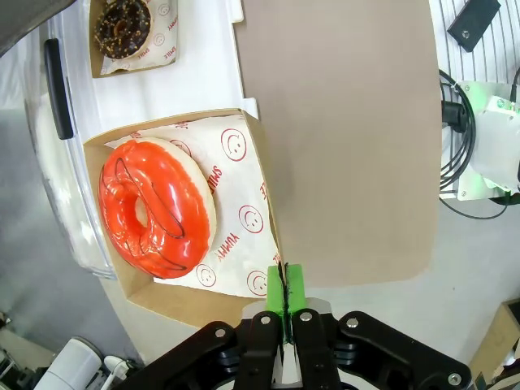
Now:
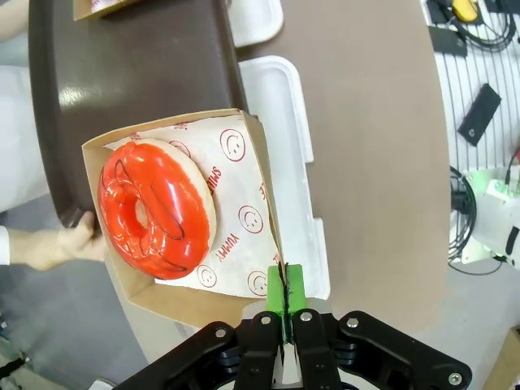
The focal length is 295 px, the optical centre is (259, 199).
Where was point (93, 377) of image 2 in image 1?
[69, 336]
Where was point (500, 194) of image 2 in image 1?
[506, 110]
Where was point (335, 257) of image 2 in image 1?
[280, 162]
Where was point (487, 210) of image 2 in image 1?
[489, 131]
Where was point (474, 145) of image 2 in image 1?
[470, 50]
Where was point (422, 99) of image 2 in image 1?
out of view
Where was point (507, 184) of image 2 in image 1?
[513, 101]
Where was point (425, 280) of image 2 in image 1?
[409, 207]
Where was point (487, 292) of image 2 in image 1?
[482, 259]
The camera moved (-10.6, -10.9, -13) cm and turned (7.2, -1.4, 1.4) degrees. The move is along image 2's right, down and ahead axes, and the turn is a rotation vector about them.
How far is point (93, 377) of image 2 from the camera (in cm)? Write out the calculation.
Match in image 1: (69, 336)
Lens distortion: too large to triangulate
Estimated depth ≈ 222.7 cm
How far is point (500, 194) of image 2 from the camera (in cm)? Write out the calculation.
Match in image 1: (506, 110)
Lens distortion: too large to triangulate
Estimated depth ≈ 50.6 cm
